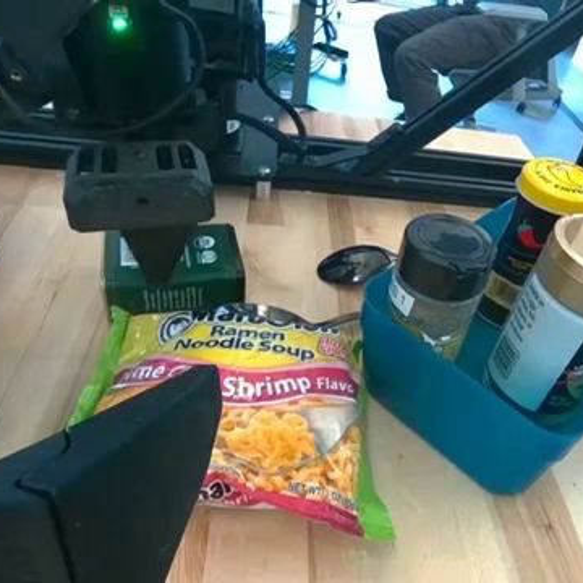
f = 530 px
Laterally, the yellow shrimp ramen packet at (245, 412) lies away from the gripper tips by seven centimetres to the left.
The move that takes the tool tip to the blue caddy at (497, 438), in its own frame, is five centimetres to the right, nine centimetres down and eleven centimetres forward.
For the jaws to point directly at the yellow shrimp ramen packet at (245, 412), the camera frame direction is down.
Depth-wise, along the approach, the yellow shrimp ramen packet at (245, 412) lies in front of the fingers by eleven centimetres.
